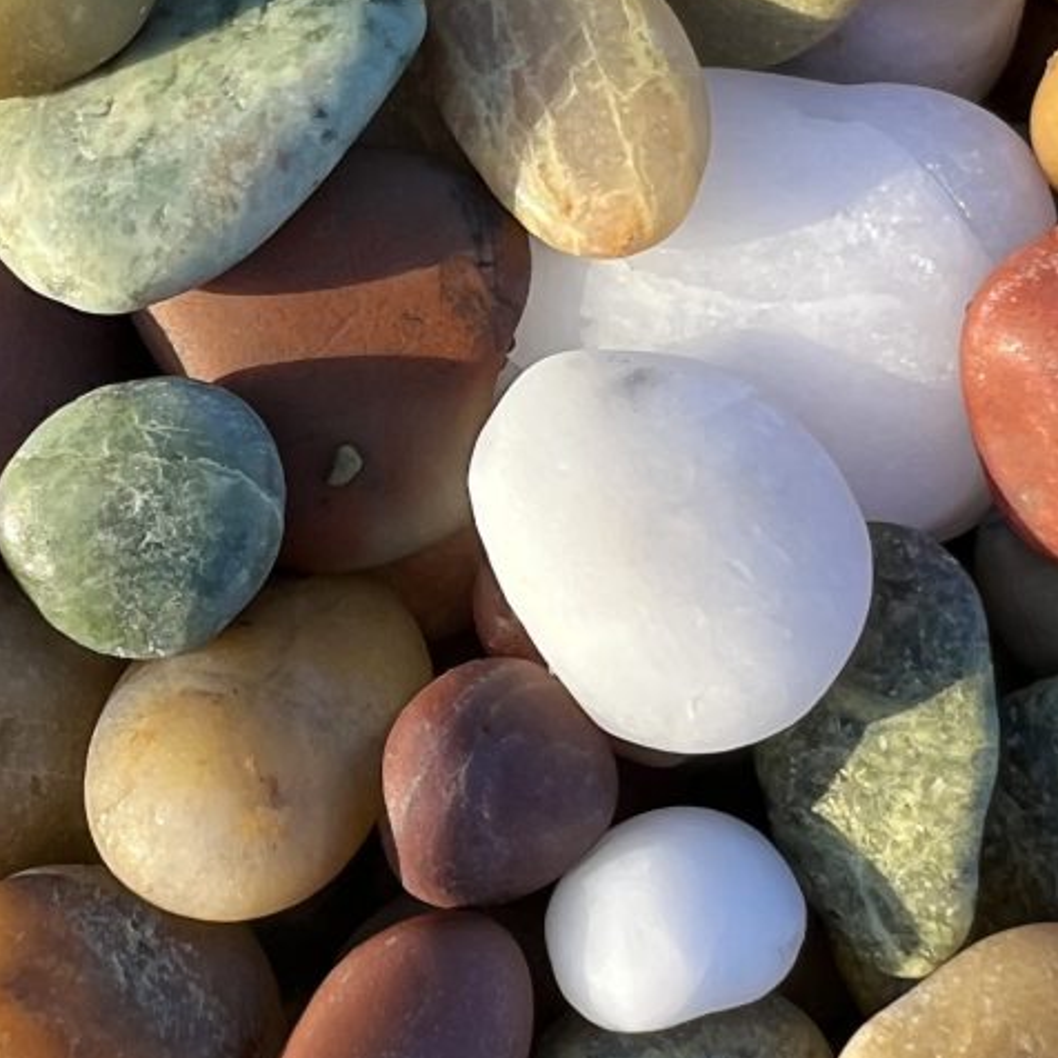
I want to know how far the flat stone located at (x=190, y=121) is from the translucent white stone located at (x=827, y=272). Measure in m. 0.052 meters
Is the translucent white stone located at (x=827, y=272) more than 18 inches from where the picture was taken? nope
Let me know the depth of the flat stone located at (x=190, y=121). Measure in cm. 20.6 centimeters
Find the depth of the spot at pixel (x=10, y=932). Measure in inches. 8.0 inches
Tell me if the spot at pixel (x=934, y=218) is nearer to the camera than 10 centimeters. nope
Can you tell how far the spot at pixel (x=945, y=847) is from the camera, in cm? 21.4 centimeters
